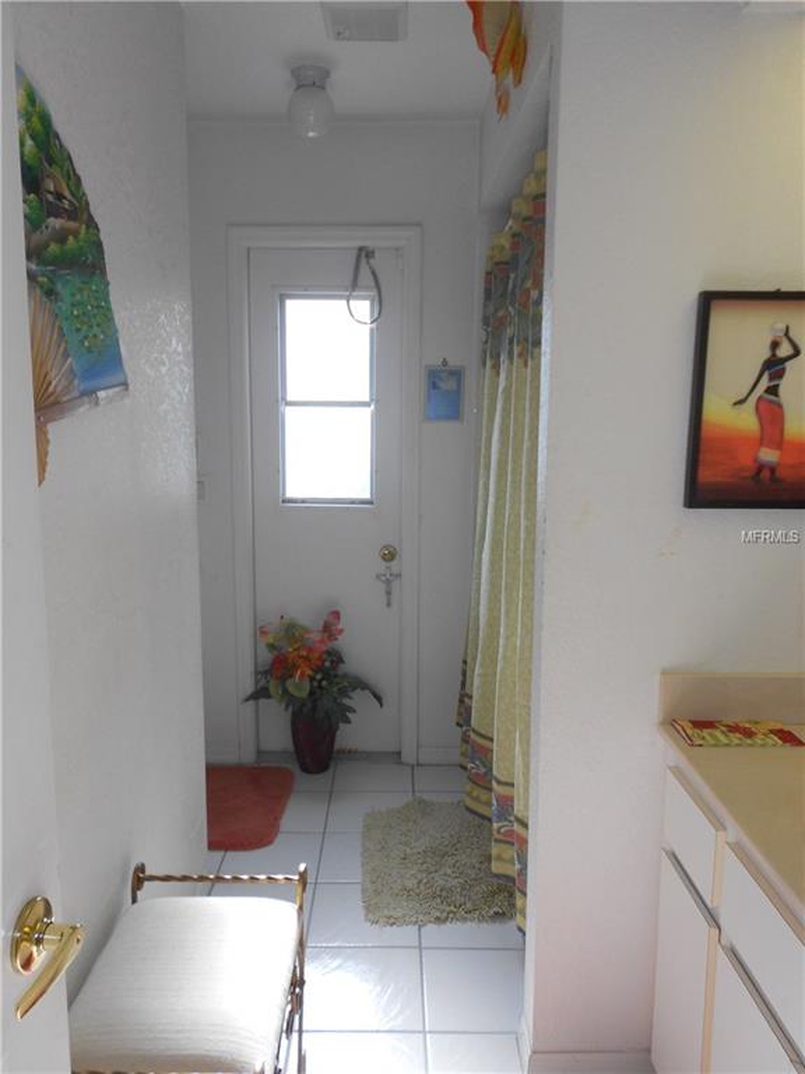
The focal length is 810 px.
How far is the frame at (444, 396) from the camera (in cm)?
306.6
